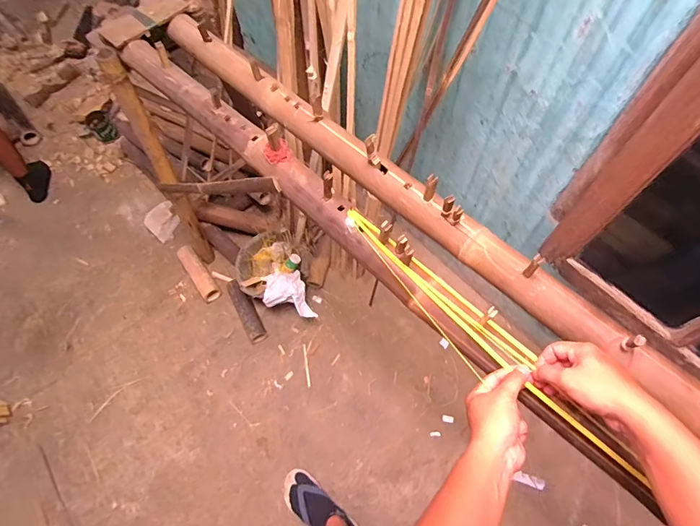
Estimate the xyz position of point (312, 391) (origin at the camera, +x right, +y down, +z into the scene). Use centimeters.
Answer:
(-13.0, 43.9, 139.7)

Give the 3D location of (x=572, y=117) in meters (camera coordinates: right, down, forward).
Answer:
(0.432, -0.282, 0.792)

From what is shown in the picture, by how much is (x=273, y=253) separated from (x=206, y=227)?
1.075 feet

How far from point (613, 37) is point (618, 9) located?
0.134 feet

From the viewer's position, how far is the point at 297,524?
1.200m

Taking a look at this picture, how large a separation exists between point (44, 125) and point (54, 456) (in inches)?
63.29

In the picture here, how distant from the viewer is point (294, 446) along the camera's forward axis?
4.330ft

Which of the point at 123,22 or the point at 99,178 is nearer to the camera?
the point at 123,22

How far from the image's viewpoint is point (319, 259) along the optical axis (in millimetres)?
1575

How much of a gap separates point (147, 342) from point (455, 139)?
127.8 centimetres

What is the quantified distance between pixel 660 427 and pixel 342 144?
61.1 cm

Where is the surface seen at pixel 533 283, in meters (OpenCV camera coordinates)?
(0.279, 0.031, 0.620)

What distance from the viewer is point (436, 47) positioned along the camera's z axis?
2.639 feet

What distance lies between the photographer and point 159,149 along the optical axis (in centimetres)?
115.1

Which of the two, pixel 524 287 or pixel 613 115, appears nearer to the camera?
pixel 524 287

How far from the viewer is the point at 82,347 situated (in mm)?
1530

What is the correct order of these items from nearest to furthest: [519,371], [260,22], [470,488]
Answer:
[470,488] < [519,371] < [260,22]

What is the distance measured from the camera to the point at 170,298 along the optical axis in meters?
1.596

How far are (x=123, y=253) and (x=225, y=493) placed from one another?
40.09 inches

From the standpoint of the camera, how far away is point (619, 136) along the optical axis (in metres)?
0.752

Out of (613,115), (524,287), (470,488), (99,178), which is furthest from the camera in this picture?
(99,178)

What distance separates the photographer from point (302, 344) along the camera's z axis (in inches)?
58.33

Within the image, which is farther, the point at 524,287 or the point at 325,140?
the point at 325,140
